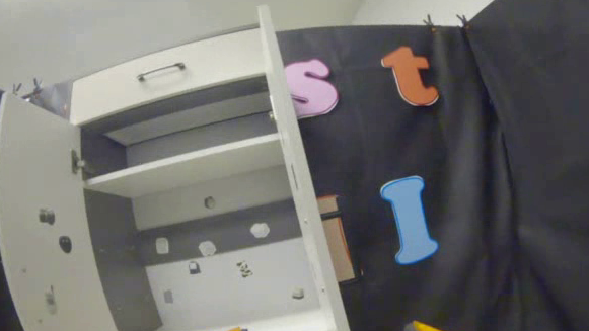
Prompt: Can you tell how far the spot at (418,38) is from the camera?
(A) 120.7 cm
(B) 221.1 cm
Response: (A) 120.7 cm

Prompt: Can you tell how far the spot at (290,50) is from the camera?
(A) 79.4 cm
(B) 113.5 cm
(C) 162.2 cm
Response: (B) 113.5 cm

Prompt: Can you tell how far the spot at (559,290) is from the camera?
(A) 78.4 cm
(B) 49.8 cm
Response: (A) 78.4 cm

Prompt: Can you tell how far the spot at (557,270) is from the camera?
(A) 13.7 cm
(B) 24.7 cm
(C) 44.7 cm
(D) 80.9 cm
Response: (D) 80.9 cm

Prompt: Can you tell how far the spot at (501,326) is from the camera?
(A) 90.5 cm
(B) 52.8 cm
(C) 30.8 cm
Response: (A) 90.5 cm

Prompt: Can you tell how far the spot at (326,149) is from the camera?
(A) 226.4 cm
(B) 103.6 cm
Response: (B) 103.6 cm

